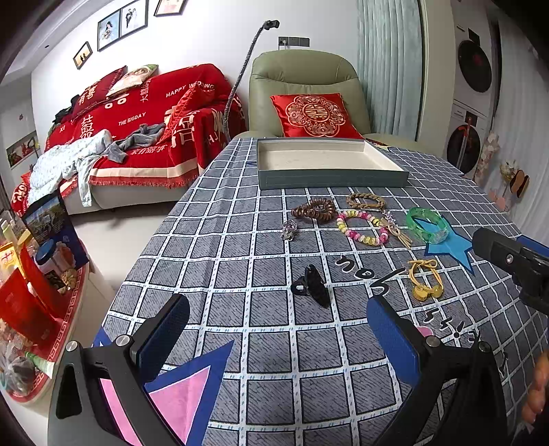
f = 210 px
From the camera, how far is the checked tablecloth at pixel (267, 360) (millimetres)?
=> Approx. 143 millimetres.
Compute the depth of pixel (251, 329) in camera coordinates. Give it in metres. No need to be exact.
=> Approx. 0.17 metres.
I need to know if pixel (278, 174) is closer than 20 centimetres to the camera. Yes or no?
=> No.
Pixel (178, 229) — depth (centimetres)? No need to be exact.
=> Approx. 27 centimetres.
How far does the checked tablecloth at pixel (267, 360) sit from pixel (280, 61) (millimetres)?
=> Approx. 1448 millimetres.
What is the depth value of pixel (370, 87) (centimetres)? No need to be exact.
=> Approx. 118 centimetres.
